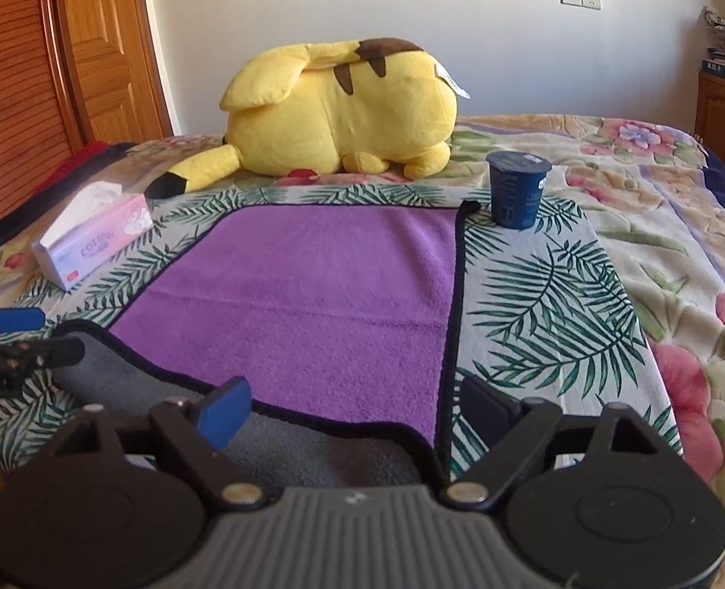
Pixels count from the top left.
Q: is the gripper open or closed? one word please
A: open
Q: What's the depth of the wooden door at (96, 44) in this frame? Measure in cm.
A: 108.1 centimeters.
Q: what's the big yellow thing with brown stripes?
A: it's a plush toy lying on its side.
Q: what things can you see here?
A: there's a yellow plush toy, a pack of tissues, a dark blue cup with a lid, a purple and grey cloth with black edges, a leaf-print cloth, a floral bedspread and part of a gripper.
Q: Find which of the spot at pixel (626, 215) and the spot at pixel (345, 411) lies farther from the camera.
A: The spot at pixel (626, 215).
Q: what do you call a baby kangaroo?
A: a joey
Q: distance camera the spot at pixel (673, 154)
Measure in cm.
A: 55.4 centimeters.
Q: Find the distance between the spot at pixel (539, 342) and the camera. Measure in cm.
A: 24.1 centimeters.
